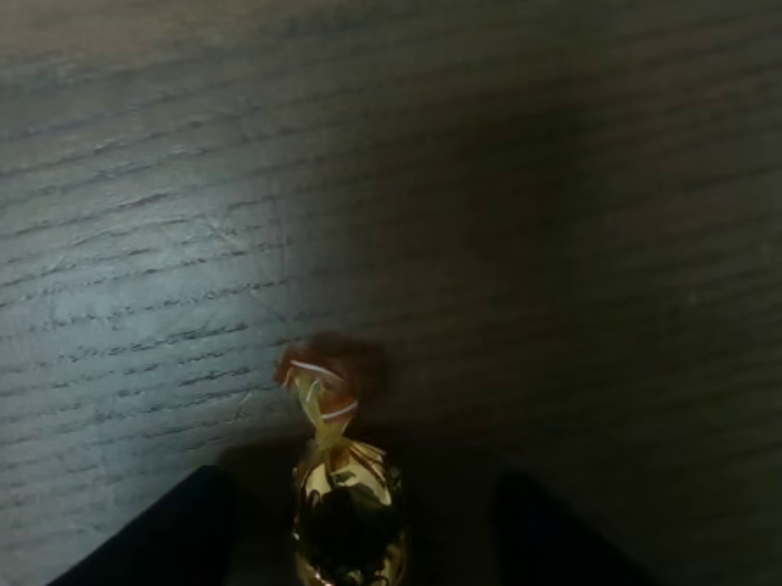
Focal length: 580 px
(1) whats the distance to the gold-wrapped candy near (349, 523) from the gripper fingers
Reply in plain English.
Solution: 1.4 cm.
